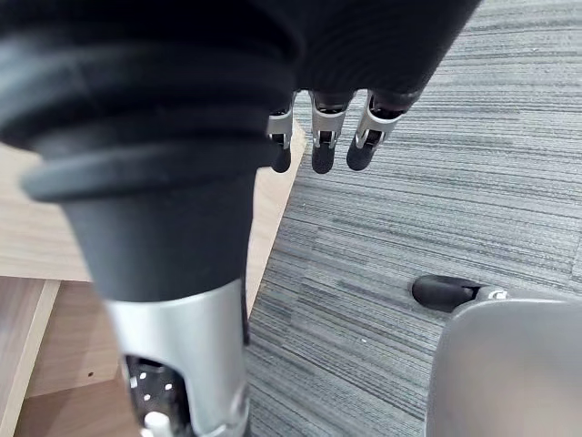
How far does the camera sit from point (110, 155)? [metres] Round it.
about 0.05 metres
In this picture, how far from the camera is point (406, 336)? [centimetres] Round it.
about 56 centimetres
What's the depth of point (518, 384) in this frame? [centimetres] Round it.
about 16 centimetres
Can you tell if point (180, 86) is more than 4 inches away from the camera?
no
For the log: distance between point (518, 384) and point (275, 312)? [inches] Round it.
about 23 inches
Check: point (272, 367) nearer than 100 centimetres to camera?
yes
